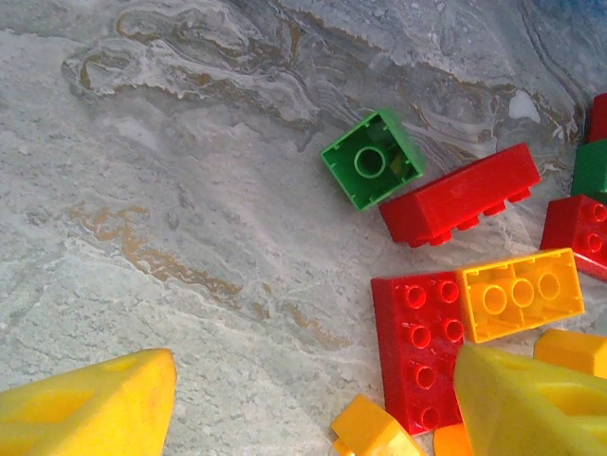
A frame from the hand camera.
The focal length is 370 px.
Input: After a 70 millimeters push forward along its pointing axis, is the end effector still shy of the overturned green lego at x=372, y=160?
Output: Yes
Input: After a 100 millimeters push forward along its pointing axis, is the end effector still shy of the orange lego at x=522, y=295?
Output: No
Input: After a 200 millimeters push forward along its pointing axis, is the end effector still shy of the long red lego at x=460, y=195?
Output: No
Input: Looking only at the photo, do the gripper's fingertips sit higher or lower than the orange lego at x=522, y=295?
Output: Lower
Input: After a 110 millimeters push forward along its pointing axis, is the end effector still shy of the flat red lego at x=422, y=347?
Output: No
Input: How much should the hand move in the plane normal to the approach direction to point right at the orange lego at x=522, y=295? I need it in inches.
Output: 3.8 inches right, 1.2 inches down
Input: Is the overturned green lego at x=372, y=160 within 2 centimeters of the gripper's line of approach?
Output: No
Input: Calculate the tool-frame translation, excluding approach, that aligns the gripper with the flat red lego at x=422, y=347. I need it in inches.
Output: 1.7 inches right, 1.4 inches down
